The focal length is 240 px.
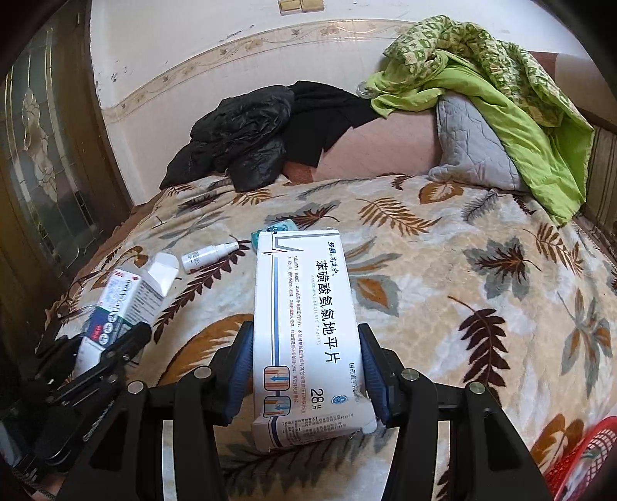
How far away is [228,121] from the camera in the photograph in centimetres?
59.5

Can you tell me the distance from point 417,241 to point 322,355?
294 millimetres

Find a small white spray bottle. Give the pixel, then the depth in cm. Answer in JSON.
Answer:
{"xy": [206, 256], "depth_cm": 35.6}

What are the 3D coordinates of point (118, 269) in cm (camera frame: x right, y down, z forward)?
(-16.1, 0.3, 15.8)

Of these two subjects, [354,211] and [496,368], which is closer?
[496,368]

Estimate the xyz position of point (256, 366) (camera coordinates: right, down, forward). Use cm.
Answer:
(-2.2, 4.5, 9.9)

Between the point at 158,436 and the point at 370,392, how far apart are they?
85 mm

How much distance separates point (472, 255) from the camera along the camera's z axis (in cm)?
27.9

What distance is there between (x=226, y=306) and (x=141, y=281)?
0.140m

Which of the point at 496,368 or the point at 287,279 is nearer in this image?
the point at 287,279

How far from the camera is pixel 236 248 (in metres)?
0.384

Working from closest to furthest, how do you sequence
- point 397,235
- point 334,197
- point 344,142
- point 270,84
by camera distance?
1. point 397,235
2. point 334,197
3. point 344,142
4. point 270,84

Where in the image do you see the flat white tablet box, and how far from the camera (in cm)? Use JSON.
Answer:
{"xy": [308, 328], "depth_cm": 11.0}

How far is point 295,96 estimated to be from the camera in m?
0.604

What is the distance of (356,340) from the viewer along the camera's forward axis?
10.6 cm

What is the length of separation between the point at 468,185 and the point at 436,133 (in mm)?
204

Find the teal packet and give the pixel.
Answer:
(278, 228)

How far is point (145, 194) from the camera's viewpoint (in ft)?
3.388

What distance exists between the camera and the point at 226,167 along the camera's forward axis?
2.083 feet

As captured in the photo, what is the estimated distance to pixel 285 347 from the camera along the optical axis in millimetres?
104
